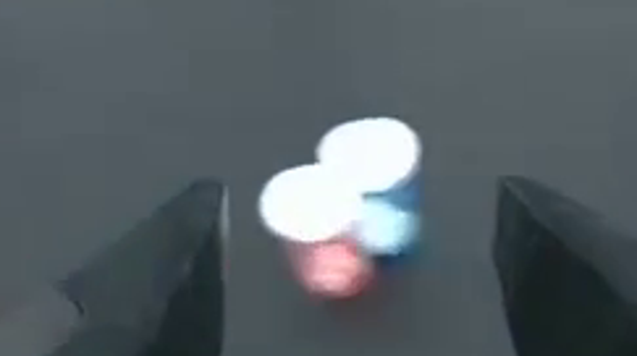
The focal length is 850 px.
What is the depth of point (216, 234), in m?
0.09
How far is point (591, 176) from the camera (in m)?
0.34
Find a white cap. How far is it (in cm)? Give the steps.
Pixel: (368, 147)
Edges: (318, 155), (420, 155)
Size in the image = 420 − 318 = 102 px
Actual size ≈ 3.5 cm
Depth = focal length × actual size / size in the image = 850 × 3.5 / 102 = 29.2 cm
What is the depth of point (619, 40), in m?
0.38
